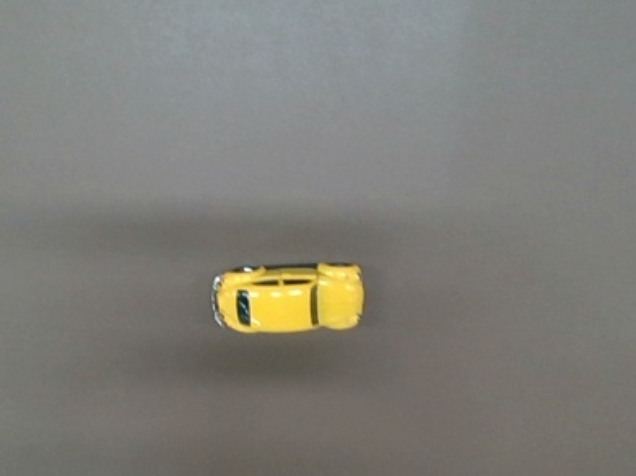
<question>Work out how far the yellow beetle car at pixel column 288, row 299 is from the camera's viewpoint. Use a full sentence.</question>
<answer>Relative to the camera, the yellow beetle car at pixel column 288, row 299 sits at a depth of 43.4 cm.</answer>
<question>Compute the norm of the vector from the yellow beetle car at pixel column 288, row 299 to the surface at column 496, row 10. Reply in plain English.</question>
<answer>Straight-line distance, the yellow beetle car at pixel column 288, row 299 to the surface at column 496, row 10: 23.4 cm.</answer>
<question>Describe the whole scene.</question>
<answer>A small yellow toy car with a rounded body lies on a plain grey surface. It is seen from above, with its length running across the image. Nothing else is on the surface, apart from some soft shadows.</answer>
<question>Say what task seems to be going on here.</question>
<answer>Unclear; possibly picking up the toy car</answer>
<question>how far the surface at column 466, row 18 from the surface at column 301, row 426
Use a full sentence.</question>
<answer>distance from the surface at column 466, row 18 to the surface at column 301, row 426 is roughly 31.8 cm</answer>
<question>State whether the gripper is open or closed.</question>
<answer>Can't tell; no gripper is visible</answer>
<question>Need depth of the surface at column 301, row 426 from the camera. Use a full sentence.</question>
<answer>The surface at column 301, row 426 has a depth from the camera of 49.2 cm.</answer>
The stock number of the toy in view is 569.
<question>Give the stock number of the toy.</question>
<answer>569</answer>
